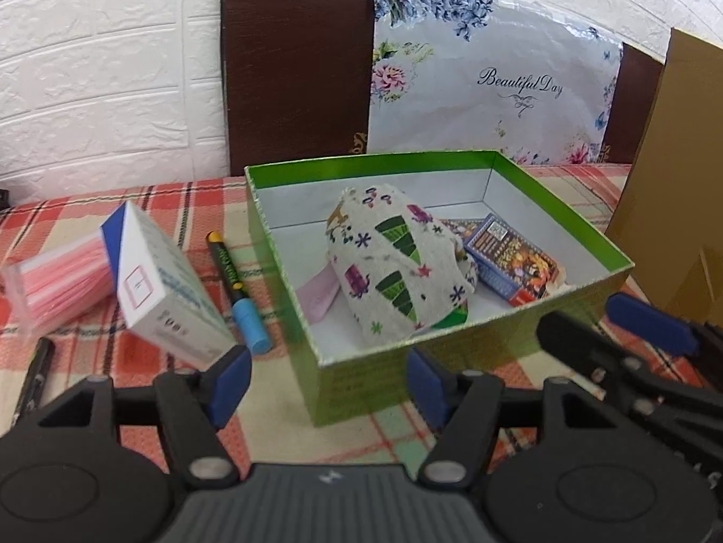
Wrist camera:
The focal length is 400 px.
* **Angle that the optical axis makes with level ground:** 39 deg
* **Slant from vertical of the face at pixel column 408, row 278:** 51 deg
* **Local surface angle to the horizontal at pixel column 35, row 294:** 11 deg
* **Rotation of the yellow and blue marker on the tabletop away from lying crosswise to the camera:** 60 deg
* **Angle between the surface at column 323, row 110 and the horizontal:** 89 deg
